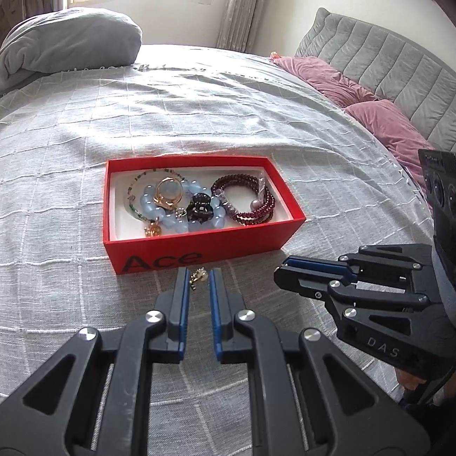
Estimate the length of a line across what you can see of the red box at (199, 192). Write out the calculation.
Physical size ≈ 10.8 cm
Edge pixels: (196, 154), (207, 262)
Apparent size = √((207 - 196)² + (262 - 154)²) = 109 px
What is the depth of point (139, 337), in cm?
6.7
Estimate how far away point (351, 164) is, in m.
0.375
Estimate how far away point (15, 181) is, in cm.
22.2
